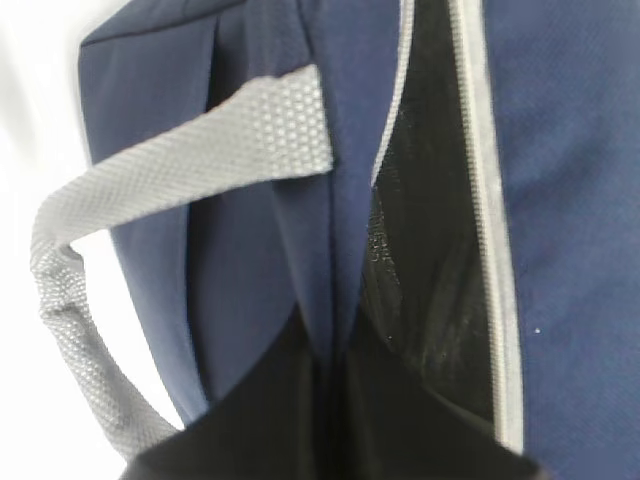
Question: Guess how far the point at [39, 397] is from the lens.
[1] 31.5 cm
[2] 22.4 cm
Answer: 2

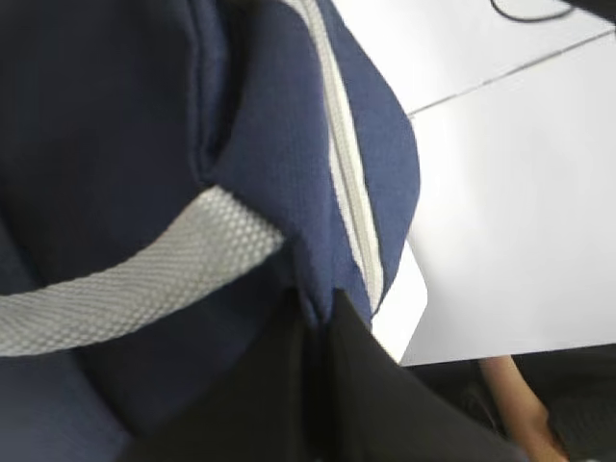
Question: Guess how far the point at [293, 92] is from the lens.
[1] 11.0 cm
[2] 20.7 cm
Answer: 1

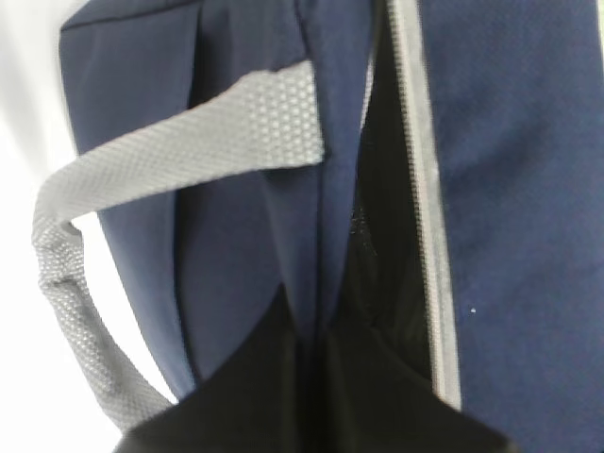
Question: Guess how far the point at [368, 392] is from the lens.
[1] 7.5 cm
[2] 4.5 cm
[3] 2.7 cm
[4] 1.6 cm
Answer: 1

